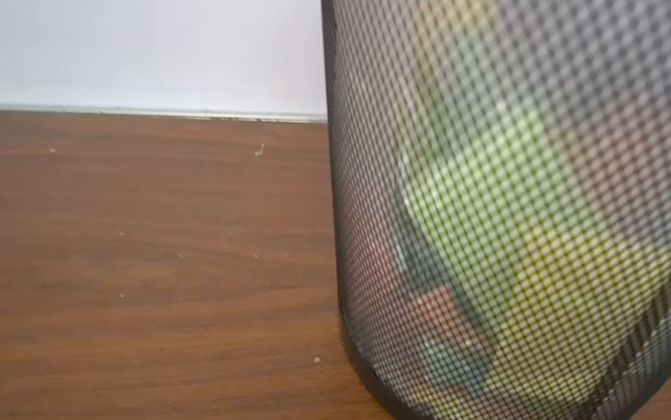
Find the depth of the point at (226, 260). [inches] 12.3
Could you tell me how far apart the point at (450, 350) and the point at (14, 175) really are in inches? 14.9
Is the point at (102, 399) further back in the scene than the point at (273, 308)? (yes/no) No
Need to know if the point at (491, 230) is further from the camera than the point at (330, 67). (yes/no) No
